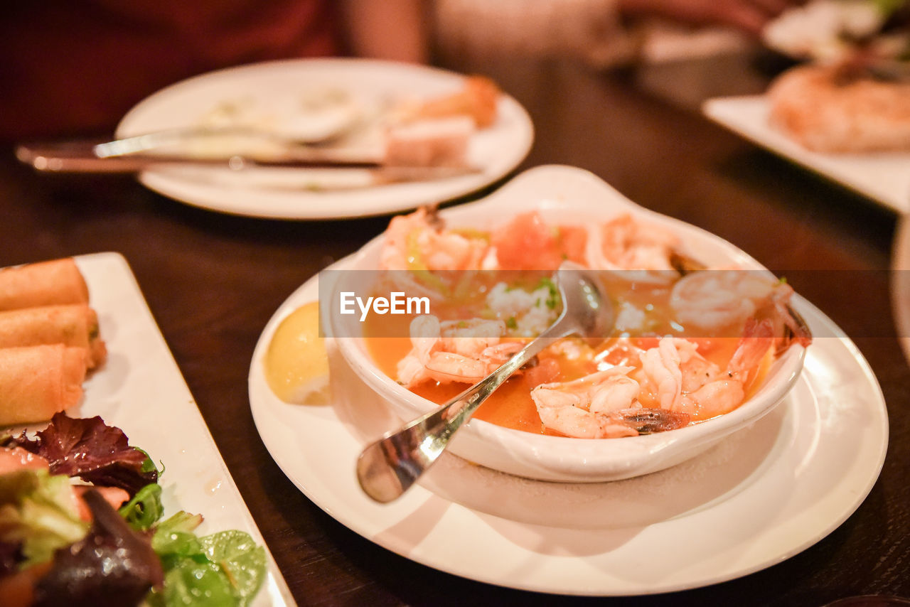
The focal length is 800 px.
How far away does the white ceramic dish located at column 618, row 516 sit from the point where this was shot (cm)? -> ~28 centimeters.
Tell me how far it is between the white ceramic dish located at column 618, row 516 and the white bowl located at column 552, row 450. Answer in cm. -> ~4 centimeters.
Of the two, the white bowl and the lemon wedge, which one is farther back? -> The lemon wedge.
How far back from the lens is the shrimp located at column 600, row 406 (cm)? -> ~29 centimeters.
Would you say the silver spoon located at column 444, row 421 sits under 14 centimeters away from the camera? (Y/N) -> N.
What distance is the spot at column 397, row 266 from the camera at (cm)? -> ~35 centimeters.
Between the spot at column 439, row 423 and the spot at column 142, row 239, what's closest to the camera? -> The spot at column 439, row 423.
